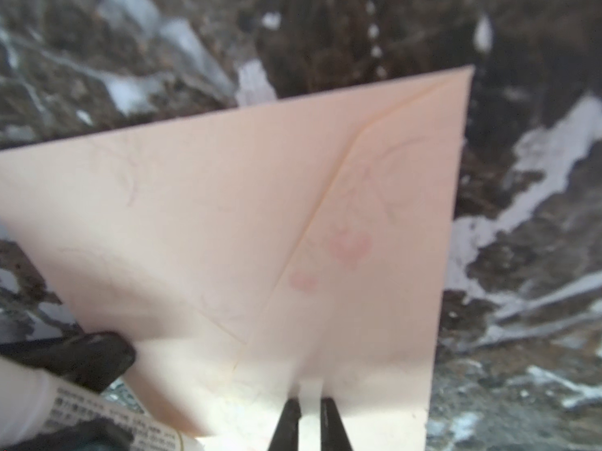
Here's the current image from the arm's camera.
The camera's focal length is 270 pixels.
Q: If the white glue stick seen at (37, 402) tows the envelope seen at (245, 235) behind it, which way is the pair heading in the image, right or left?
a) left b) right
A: a)
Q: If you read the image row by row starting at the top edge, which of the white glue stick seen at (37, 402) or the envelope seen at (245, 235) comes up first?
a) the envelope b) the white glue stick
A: a)
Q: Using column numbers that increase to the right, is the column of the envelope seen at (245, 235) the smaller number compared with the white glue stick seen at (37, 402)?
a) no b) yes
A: a)
